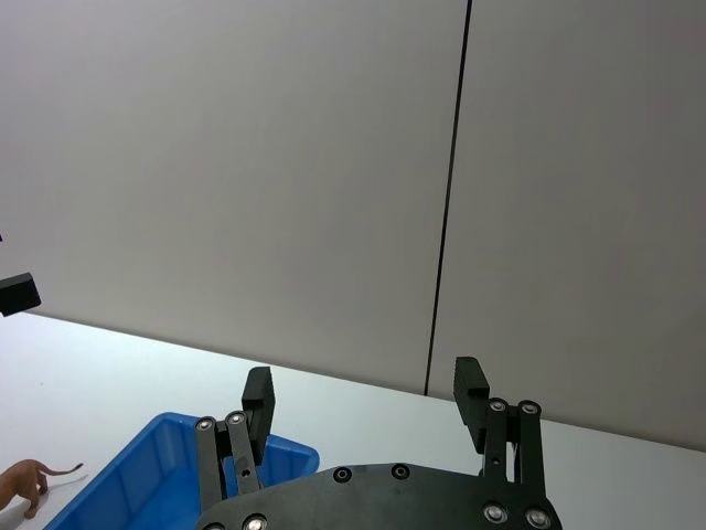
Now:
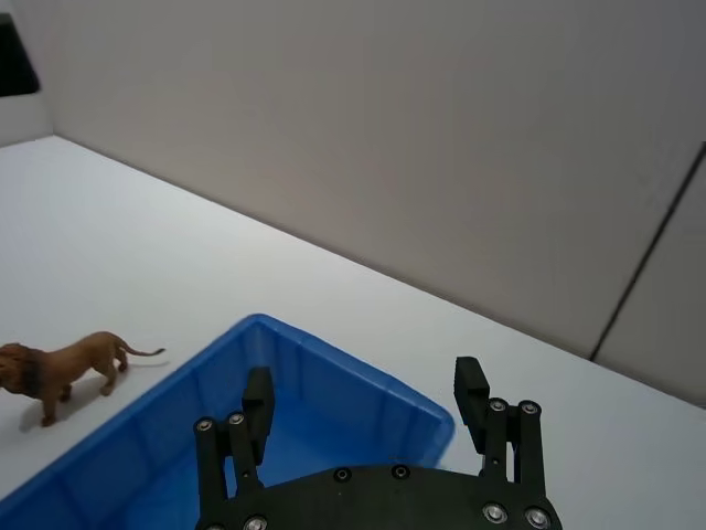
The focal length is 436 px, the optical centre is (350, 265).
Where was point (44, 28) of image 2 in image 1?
out of view
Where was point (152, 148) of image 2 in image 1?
[40, 289]
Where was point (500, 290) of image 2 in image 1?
[353, 358]
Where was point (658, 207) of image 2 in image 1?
[430, 283]
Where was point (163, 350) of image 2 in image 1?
[81, 465]
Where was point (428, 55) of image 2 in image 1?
[268, 202]
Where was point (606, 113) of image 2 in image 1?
[385, 230]
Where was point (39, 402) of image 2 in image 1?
out of view
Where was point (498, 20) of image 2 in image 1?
[308, 179]
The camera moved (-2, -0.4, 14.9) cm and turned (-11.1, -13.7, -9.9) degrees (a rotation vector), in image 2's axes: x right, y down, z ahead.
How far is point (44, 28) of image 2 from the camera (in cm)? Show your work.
Same point in image 1: out of view, so can't triangulate
Depth by eye ~ 69.7 cm
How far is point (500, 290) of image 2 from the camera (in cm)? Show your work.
Same point in image 1: (353, 358)
Lens distortion: small
With the camera's turn undone = (353, 358) rotated by (11.1, 13.7, 9.9) degrees = (449, 282)
Disparity in x = 449 - 500 = -51 px
Pixels from centre = 449 - 350 = 99 px
Depth = (focal length * move right - pixels from centre * move ahead) / disparity = (436 * (-2) - 99 * 14.9) / (-51) = (-872 - 1475.1) / (-51) = -2347.1 / (-51) = 46.0 cm
